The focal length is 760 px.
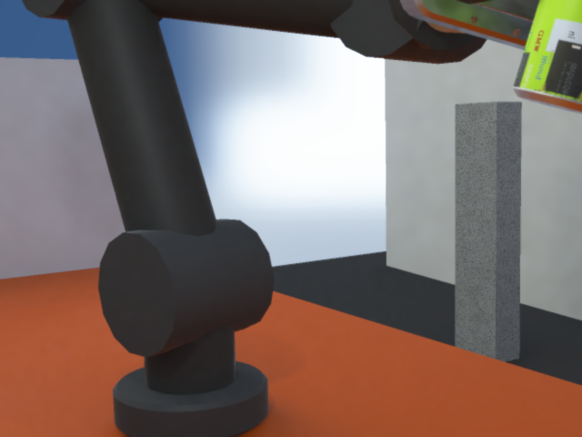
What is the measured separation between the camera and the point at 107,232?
5.040 ft

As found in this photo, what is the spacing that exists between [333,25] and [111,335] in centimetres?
54.1

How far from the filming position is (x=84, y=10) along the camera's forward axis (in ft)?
2.27

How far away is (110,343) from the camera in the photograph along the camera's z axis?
3.167 feet

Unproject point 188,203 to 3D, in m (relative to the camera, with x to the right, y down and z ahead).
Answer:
(-0.090, -0.013, 0.671)

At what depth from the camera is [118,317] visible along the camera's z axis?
0.67 metres

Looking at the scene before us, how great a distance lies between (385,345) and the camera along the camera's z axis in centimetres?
92.7

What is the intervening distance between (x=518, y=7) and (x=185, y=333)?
1.191 ft

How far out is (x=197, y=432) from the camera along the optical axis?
2.097 feet

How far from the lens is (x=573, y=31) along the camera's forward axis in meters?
0.41

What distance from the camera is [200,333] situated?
0.66 meters

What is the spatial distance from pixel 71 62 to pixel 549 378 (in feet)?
3.52

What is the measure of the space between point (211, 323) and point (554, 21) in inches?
14.85

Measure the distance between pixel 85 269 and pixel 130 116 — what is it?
903mm

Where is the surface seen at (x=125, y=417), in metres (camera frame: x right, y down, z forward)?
(-0.143, 0.172, 0.659)

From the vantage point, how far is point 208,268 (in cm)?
64.8

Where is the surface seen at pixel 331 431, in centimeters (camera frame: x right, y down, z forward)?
(3.5, 18.6, 66.5)

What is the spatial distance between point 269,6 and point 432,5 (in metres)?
0.20
